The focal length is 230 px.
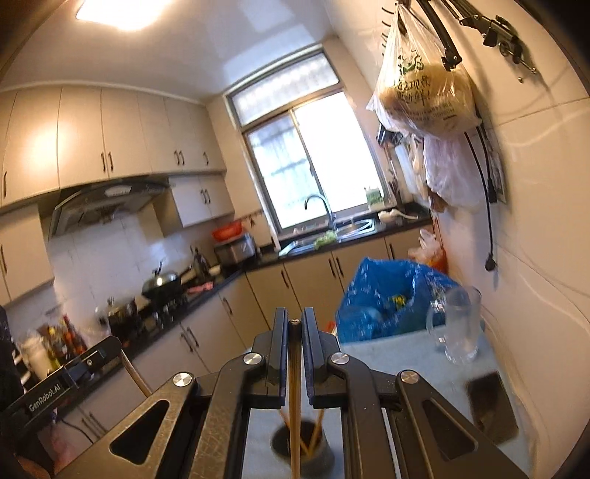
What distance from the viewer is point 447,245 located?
984 millimetres

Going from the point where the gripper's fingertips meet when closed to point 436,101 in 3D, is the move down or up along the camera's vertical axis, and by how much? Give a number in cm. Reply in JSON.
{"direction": "up", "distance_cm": 34.6}

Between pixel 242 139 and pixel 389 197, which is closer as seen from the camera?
pixel 389 197

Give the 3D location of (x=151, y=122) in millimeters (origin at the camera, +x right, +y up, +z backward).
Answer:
(-1099, 1041, -1298)

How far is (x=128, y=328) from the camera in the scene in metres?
0.993

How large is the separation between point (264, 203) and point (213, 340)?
1.396 metres

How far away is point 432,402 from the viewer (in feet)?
0.169

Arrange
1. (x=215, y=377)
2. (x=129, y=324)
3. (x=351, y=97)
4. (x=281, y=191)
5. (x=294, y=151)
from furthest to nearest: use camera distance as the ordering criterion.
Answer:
(x=281, y=191) > (x=294, y=151) > (x=351, y=97) > (x=129, y=324) > (x=215, y=377)

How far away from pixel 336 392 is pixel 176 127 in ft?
7.018

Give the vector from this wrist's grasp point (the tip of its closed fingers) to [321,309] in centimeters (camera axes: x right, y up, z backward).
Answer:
(23.0, -37.8, -152.9)

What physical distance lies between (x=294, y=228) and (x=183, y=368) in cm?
161.7

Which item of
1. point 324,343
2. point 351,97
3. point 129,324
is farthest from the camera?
point 351,97

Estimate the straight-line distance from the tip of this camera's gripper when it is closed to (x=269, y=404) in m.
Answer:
0.065

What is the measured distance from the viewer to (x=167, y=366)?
3.134 feet

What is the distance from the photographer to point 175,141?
1.533 metres

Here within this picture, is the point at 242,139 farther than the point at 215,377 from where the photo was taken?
Yes

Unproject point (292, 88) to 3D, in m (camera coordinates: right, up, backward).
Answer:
(0.021, 1.694, -1.850)

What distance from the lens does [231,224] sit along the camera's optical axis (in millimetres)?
2101

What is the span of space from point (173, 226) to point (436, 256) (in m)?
1.851

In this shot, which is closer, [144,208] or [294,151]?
[144,208]

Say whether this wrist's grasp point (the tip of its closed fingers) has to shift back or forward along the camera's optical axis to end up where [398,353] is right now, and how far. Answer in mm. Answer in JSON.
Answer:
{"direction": "forward", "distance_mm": 333}

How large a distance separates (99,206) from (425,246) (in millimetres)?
1802

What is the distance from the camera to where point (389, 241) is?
1.335m

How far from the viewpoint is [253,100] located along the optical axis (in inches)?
79.11

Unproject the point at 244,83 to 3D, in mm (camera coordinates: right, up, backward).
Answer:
(-493, 1809, -1852)

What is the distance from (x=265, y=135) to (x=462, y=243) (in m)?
2.034

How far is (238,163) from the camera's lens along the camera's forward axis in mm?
2109
